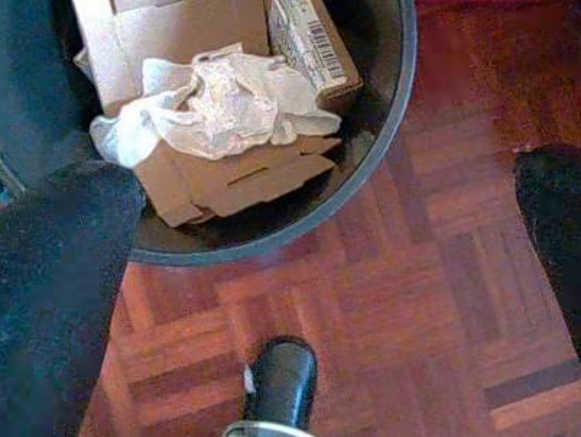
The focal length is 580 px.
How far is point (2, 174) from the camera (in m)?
0.348
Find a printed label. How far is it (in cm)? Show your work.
Location: (297, 31)
Edges: (282, 52), (325, 30)
Size in pixels = sqrt((325 - 282)^2 + (52 - 30)^2) = 48 px
Physical size: about 4.1 cm
Depth = focal length * physical size / size in pixels = 580 * 4.1 / 48 = 49.5 cm
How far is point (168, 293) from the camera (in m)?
0.608
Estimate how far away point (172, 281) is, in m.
0.609
